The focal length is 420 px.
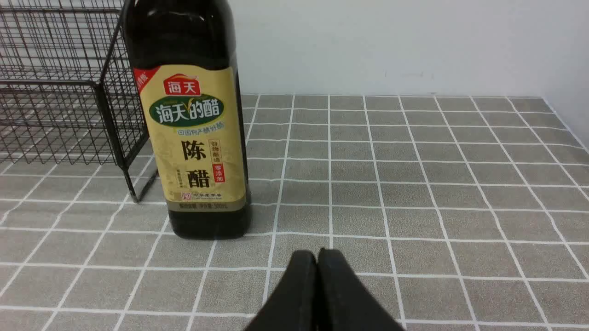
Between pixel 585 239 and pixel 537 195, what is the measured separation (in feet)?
0.200

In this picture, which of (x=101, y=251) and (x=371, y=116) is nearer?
(x=101, y=251)

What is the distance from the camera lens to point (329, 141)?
0.482 m

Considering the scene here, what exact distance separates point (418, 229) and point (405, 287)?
67mm

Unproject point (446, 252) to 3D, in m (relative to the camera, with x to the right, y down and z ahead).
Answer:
(0.127, 0.069, 0.350)

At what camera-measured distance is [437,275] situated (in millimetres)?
329

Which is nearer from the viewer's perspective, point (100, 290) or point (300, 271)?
point (300, 271)

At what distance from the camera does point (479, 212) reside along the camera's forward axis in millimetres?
390

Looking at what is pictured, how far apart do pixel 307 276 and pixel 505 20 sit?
0.538m

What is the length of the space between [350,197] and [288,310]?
0.323m

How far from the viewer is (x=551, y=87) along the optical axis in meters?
0.573

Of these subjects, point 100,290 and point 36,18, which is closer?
point 100,290

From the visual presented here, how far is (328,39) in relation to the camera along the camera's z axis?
1.777 ft

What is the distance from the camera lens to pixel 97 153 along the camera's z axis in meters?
0.471

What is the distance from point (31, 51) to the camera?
0.564 meters

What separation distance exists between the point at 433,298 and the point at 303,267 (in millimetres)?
243

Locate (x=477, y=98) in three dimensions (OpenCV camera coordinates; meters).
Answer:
(0.252, -0.097, 0.576)

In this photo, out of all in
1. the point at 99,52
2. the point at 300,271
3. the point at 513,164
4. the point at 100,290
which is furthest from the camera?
the point at 99,52

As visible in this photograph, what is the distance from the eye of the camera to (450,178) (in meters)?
0.429

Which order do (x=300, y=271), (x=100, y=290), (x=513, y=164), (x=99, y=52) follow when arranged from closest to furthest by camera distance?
1. (x=300, y=271)
2. (x=100, y=290)
3. (x=513, y=164)
4. (x=99, y=52)

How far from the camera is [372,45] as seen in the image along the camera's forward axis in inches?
21.51

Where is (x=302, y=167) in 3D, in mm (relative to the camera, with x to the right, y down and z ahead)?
(9, -2, 443)

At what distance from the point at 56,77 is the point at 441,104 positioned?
53.2 centimetres
